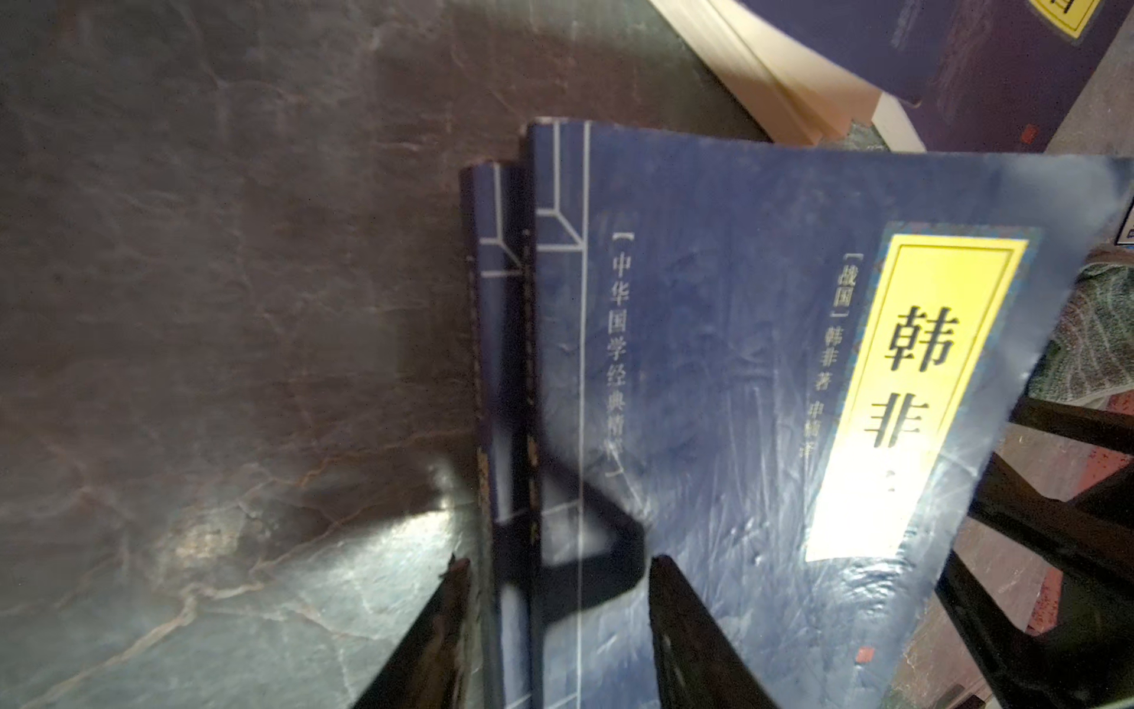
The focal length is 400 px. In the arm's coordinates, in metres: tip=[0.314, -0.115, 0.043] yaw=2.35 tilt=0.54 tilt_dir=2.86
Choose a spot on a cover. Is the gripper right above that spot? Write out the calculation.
Cover: pixel (736, 399)
Spot straight below the gripper: (563, 577)
Offset right in the image ≈ 0.045 m
Offset up in the image ≈ 0.037 m
Image right, in the arm's axes = (cos(yaw), sin(yaw)) = (cos(2.35), sin(2.35)) = (-0.703, 0.711)
Image up, in the arm's axes = (-sin(yaw), cos(yaw)) = (-0.711, -0.703)
Move = offset right × image right + offset up × image up = 0.045 × (-0.703, 0.711) + 0.037 × (-0.711, -0.703) = (-0.058, 0.006) m
Target = tip + move = (0.314, -0.115) + (-0.058, 0.006) = (0.256, -0.109) m
Distance to move = √((-0.058)² + 0.006²) = 0.058 m
Lined up (within 0.02 m)? 0.058 ≥ 0.02, so no
